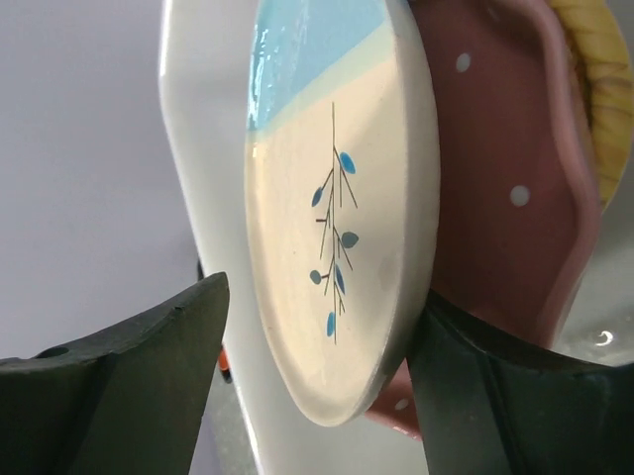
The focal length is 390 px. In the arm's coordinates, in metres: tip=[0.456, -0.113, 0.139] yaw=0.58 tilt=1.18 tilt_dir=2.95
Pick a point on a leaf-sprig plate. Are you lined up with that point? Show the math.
Leaf-sprig plate: pixel (336, 197)
Where the gripper would land if lowered vertically: (333, 280)
Gap right in the image ≈ -0.002 m
Gap up in the image ≈ 0.032 m
Image right, in the arm's axes = (cos(yaw), sin(yaw)) = (cos(0.58), sin(0.58)) = (0.836, 0.548)
Image up, in the arm's axes = (-sin(yaw), cos(yaw)) = (-0.548, 0.836)
Move = gap right * image right + gap up * image up = -0.002 * (0.836, 0.548) + 0.032 * (-0.548, 0.836) = (-0.019, 0.026) m
Goal = tip + move = (0.456, -0.113) + (-0.019, 0.026) = (0.437, -0.087) m
Distance to move = sqrt((-0.019)^2 + 0.026^2) = 0.032 m
Lined up (within 0.02 m)? 0.032 >= 0.02, so no
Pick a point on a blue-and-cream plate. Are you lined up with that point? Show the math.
Blue-and-cream plate: pixel (336, 148)
Where the gripper would land if lowered vertically: (333, 280)
Gap right in the image ≈ -0.001 m
Gap up in the image ≈ 0.051 m
Image right, in the arm's axes = (cos(yaw), sin(yaw)) = (cos(0.58), sin(0.58)) = (0.836, 0.548)
Image up, in the arm's axes = (-sin(yaw), cos(yaw)) = (-0.548, 0.836)
Move = gap right * image right + gap up * image up = -0.001 * (0.836, 0.548) + 0.051 * (-0.548, 0.836) = (-0.029, 0.042) m
Goal = tip + move = (0.456, -0.113) + (-0.029, 0.042) = (0.427, -0.071) m
Distance to move = sqrt((-0.029)^2 + 0.042^2) = 0.051 m
Lined up (within 0.02 m)? 0.051 >= 0.02, so no
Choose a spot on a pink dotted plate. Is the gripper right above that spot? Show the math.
Pink dotted plate: pixel (495, 178)
Where the gripper would land if lowered vertically: (333, 280)
Gap right in the image ≈ 0.048 m
Gap up in the image ≈ 0.041 m
Image right, in the arm's axes = (cos(yaw), sin(yaw)) = (cos(0.58), sin(0.58)) = (0.836, 0.548)
Image up, in the arm's axes = (-sin(yaw), cos(yaw)) = (-0.548, 0.836)
Move = gap right * image right + gap up * image up = 0.048 * (0.836, 0.548) + 0.041 * (-0.548, 0.836) = (0.018, 0.061) m
Goal = tip + move = (0.456, -0.113) + (0.018, 0.061) = (0.474, -0.052) m
Distance to move = sqrt(0.018^2 + 0.061^2) = 0.064 m
Lined up (within 0.02 m)? 0.064 >= 0.02, so no
